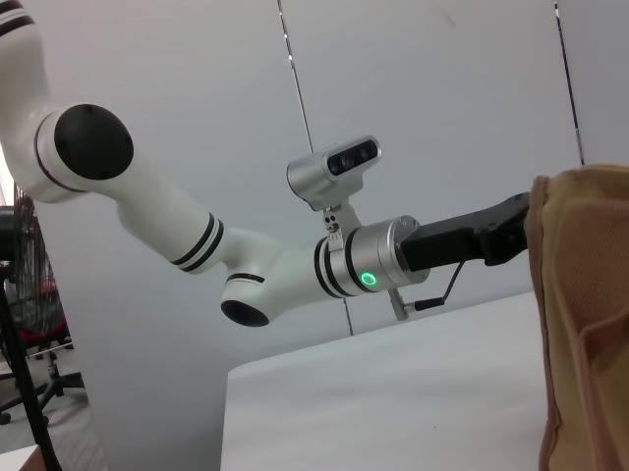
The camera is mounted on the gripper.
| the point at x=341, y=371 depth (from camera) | 75.7cm. |
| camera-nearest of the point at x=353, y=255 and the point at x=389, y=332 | The point at x=353, y=255. |
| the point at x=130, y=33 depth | 82.2cm. |
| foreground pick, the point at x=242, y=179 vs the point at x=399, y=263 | The point at x=399, y=263. |
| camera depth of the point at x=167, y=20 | 82.5cm. |
